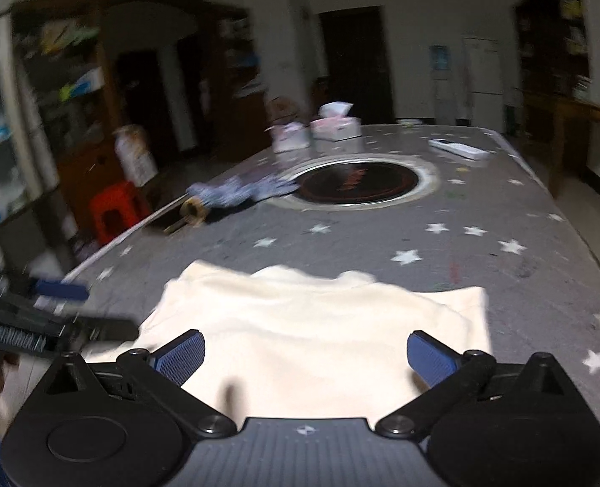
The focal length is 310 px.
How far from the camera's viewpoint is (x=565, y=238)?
280mm

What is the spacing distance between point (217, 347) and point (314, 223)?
23.3 centimetres

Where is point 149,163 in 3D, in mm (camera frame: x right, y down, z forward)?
(-1158, -630, 2172)

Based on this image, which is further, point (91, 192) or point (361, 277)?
point (91, 192)

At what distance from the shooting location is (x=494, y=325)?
204 mm

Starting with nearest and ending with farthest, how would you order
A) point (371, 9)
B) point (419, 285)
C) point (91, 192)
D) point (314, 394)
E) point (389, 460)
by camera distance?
point (389, 460) < point (314, 394) < point (419, 285) < point (91, 192) < point (371, 9)

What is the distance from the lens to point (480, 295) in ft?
0.686

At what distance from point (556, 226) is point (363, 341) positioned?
0.325 m

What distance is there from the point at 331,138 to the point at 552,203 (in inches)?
24.60

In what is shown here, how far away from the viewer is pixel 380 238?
1.143 feet

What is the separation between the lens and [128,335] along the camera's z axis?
193mm

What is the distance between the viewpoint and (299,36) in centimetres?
377.4

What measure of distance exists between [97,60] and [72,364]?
2.822m

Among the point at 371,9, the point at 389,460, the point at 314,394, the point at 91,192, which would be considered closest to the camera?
the point at 389,460

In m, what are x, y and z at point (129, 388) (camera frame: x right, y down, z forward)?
(-0.046, 0.038, 0.069)

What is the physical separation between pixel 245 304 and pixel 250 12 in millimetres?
4737

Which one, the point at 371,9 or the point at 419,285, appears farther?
the point at 371,9

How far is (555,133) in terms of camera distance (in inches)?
56.17

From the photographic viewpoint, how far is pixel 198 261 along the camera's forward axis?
36.6 centimetres

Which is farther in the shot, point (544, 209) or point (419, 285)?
point (544, 209)

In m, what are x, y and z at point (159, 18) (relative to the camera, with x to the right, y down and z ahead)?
(-1.837, -2.964, 3.008)

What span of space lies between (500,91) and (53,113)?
16.429 ft

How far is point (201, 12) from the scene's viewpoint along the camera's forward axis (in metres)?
2.991
